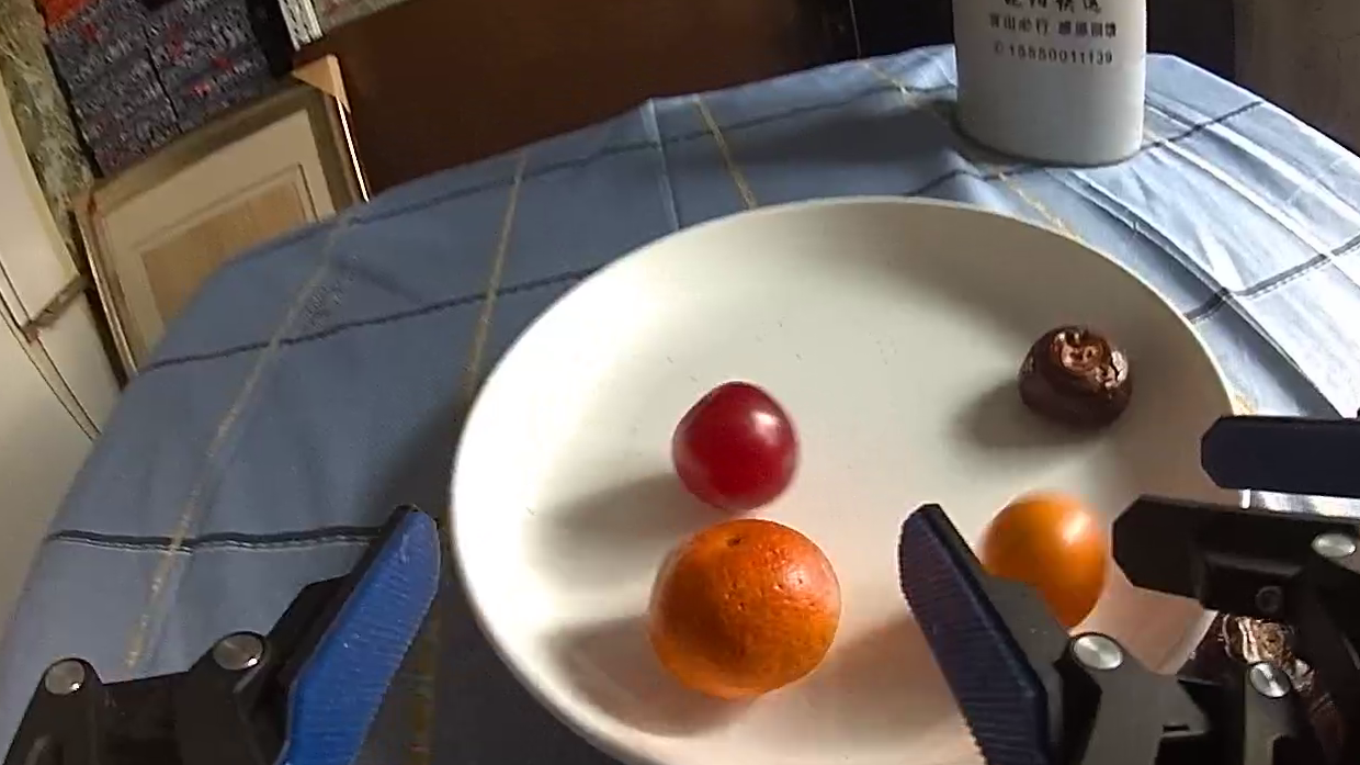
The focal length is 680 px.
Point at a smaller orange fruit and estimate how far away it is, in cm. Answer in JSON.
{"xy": [1047, 558], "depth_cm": 12.7}
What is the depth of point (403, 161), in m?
1.078
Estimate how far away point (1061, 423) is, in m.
0.202
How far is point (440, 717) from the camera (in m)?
0.174
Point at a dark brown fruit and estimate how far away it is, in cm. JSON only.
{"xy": [1075, 377], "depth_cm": 19.2}
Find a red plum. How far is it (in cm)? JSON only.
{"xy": [735, 446], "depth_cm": 18.8}
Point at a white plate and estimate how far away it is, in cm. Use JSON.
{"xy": [897, 265], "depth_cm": 28.6}
